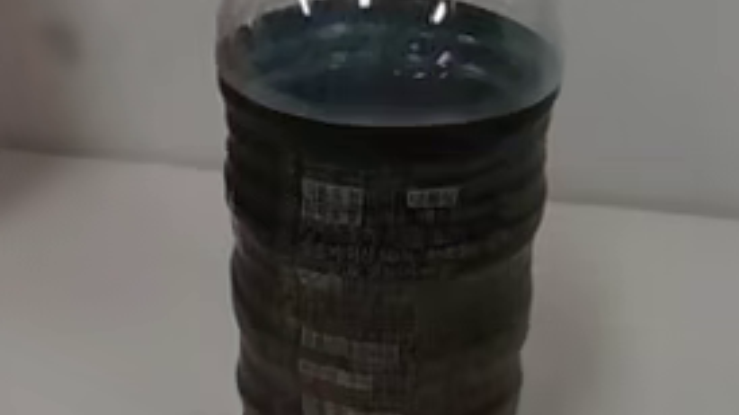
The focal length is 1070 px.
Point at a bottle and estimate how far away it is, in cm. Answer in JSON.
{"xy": [389, 82], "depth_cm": 18.6}
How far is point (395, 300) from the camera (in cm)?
20.8
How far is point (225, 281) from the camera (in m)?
0.36
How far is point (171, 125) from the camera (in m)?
0.43
